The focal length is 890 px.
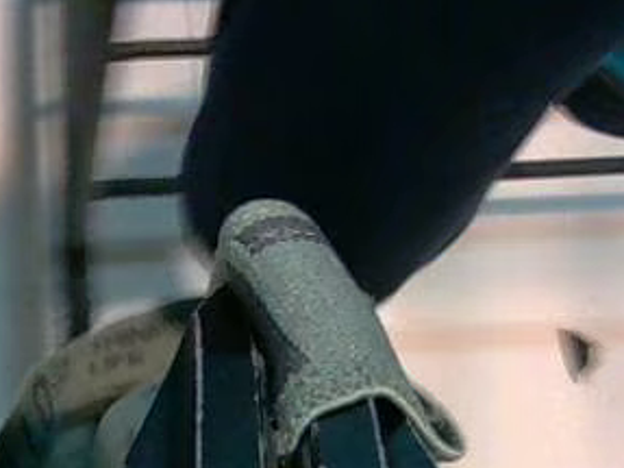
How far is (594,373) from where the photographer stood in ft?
2.534

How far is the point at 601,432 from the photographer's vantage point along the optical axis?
0.760 meters

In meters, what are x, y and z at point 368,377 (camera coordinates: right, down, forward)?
(0.005, 0.013, 0.080)

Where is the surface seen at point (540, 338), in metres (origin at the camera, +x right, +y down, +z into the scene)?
(0.189, 0.086, 0.767)

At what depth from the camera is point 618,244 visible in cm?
80.9

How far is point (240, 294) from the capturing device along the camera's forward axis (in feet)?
0.298

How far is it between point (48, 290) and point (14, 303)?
0.094 feet

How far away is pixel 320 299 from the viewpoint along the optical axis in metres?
0.085

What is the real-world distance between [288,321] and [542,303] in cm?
72.0

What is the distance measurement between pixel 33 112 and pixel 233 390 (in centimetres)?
67.6

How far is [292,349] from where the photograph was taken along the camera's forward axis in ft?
0.270

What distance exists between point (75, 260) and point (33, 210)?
0.091m

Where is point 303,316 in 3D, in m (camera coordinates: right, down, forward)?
(-0.001, 0.008, 0.084)

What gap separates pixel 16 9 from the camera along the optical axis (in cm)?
73.0

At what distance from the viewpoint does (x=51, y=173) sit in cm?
69.5

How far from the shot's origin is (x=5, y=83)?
711 mm
